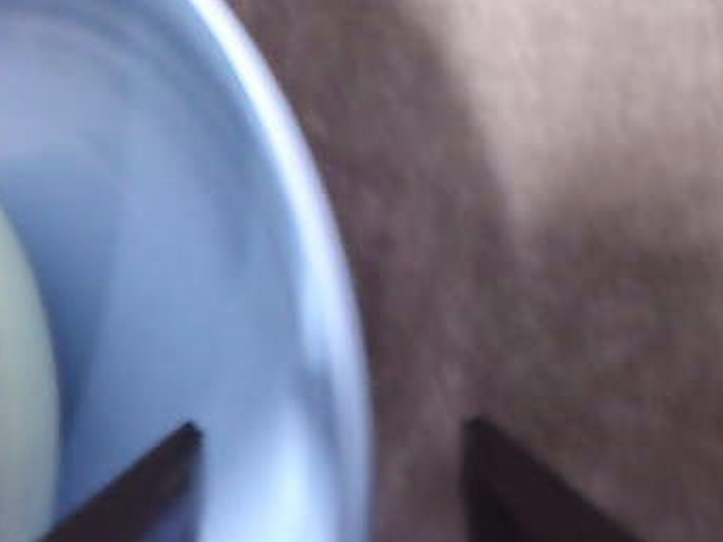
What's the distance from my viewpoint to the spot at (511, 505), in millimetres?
About 99mm.

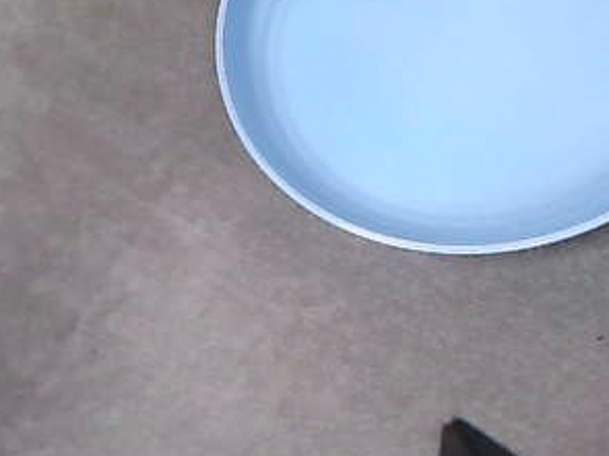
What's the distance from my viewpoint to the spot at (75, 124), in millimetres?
About 413mm.

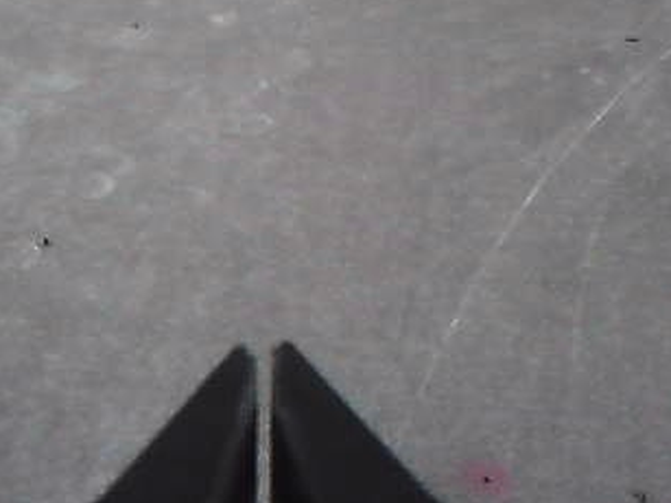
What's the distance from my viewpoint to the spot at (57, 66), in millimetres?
About 406mm.

